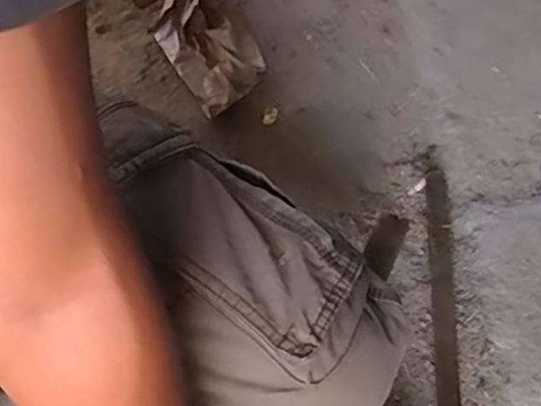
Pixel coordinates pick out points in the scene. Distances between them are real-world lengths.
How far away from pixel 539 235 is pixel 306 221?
34.8cm

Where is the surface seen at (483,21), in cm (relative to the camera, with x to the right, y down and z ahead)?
(27.4, -22.9, 82.4)

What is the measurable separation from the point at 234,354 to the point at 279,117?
1.597 ft

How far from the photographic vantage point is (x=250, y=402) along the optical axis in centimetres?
37.8

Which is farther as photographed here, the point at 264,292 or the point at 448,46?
the point at 448,46

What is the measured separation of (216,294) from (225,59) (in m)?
0.534

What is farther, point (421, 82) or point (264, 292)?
point (421, 82)

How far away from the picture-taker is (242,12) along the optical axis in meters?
0.904

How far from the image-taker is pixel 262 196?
416 mm

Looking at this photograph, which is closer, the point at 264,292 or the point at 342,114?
the point at 264,292

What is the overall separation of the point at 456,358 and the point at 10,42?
0.511 m

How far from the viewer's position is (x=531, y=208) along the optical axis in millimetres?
659

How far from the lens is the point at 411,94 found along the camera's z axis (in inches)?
31.67

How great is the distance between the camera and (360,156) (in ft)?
2.561

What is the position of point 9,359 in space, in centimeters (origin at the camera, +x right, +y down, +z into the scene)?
(-10.2, 6.2, 25.2)

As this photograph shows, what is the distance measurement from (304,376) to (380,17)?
672 mm

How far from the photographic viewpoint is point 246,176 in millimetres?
430

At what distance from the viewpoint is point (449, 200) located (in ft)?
2.293

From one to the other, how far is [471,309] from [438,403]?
0.104 meters

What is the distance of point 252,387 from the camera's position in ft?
1.222

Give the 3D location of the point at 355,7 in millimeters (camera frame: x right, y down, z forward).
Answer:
(118, -262, 891)
